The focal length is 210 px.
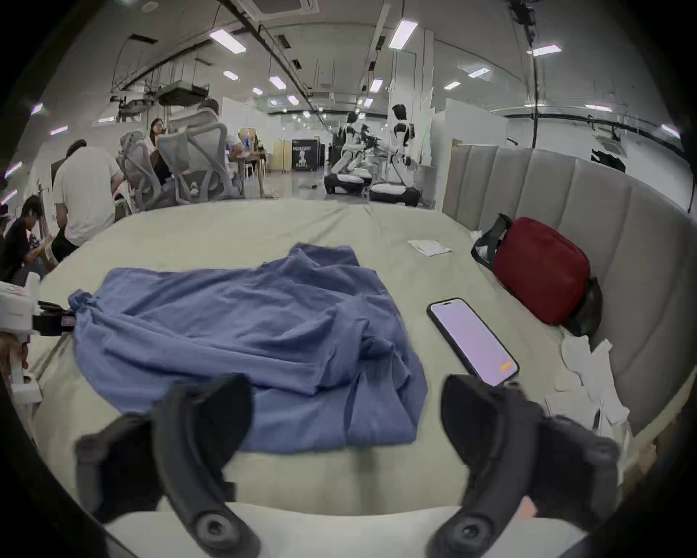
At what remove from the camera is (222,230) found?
52.5cm

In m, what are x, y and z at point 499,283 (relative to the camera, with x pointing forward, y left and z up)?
(0.386, -0.339, -0.010)

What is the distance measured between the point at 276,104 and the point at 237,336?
26.166 feet

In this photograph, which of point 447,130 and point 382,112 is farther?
point 382,112

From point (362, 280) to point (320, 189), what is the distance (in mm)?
3961

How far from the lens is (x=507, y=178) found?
452mm

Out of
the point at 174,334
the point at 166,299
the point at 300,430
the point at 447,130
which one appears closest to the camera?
the point at 300,430

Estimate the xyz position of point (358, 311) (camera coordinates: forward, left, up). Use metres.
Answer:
(0.243, -0.012, -0.038)

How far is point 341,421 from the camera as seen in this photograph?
0.474 ft

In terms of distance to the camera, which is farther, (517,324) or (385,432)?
(517,324)

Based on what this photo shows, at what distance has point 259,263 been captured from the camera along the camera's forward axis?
381 mm

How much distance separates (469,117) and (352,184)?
2.191m

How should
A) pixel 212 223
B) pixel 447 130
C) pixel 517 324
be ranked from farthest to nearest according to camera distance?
pixel 447 130 > pixel 212 223 > pixel 517 324

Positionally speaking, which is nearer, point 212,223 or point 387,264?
point 387,264

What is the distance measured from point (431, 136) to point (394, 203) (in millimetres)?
1523

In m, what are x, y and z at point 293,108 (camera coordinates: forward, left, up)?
(5.190, 1.842, 5.686)

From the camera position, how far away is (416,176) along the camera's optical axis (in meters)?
2.972

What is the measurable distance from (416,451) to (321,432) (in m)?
0.089

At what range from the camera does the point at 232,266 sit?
365 millimetres

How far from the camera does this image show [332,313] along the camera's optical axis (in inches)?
8.96

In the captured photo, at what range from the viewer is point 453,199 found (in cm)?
78.6

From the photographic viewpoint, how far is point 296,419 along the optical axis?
14.2cm

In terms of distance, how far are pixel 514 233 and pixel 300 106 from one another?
766.7 centimetres
